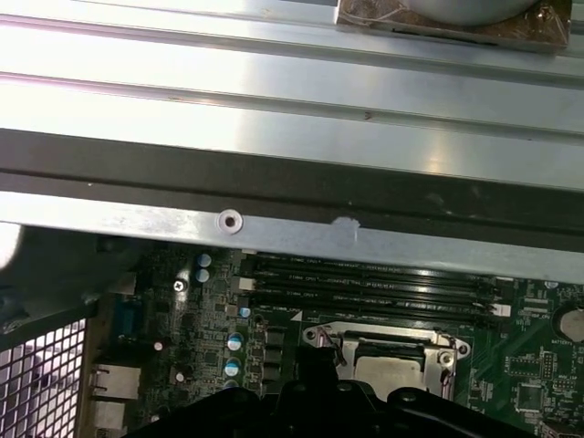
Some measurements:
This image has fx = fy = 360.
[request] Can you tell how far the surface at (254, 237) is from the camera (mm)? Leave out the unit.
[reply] 72
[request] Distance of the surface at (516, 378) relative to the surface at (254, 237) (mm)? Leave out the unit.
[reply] 229
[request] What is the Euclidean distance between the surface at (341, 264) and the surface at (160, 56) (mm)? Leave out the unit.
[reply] 186
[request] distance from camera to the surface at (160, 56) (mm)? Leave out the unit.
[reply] 246
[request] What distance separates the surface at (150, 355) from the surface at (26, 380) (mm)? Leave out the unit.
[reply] 70
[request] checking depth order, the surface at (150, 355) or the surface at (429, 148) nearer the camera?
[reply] surface at (150, 355)
